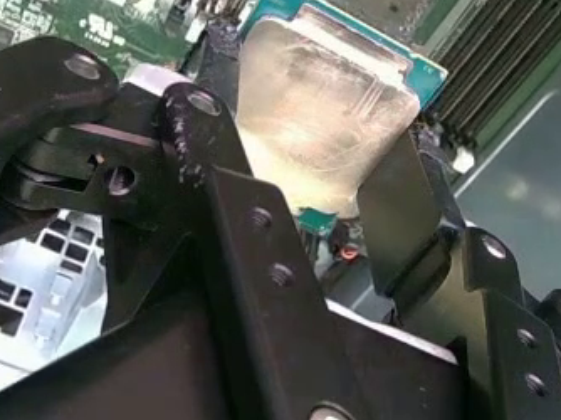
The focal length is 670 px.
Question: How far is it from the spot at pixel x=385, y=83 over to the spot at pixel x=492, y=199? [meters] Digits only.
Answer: 0.180

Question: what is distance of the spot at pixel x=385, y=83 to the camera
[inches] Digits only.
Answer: 5.6

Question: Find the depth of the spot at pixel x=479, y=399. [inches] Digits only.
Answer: 3.3

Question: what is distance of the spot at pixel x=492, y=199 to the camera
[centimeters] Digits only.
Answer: 30.4

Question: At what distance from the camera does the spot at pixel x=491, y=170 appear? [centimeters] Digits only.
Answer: 31.4

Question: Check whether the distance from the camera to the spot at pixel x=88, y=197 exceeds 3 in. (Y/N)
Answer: Y.

